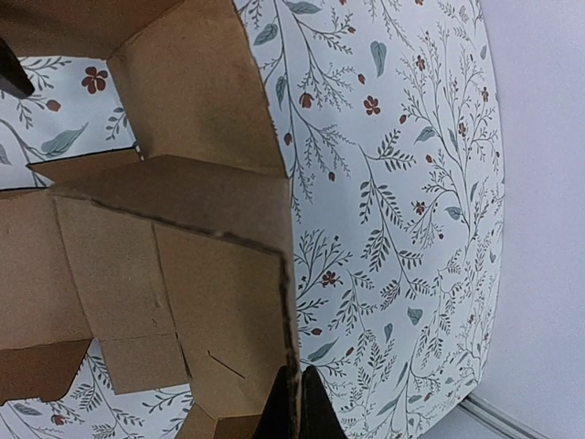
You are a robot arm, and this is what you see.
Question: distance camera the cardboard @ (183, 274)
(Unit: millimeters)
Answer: around 156 millimeters

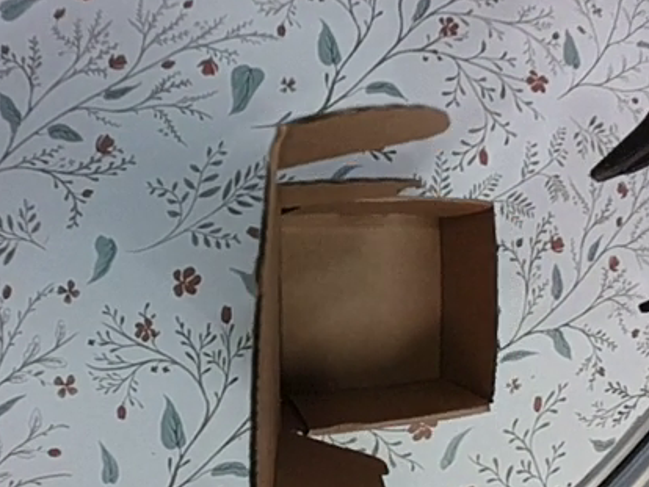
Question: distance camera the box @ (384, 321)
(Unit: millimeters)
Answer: around 303 millimeters

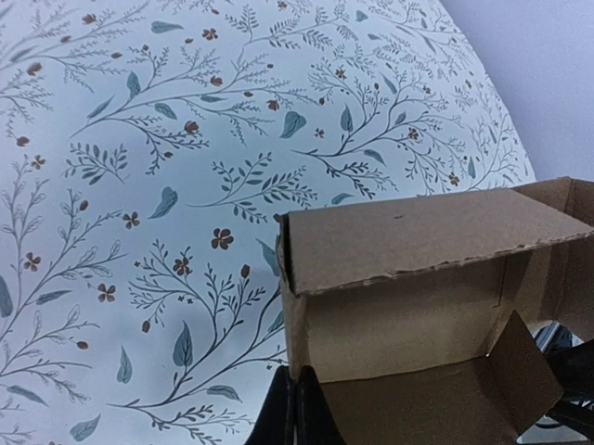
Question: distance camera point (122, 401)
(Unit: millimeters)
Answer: around 172 millimeters

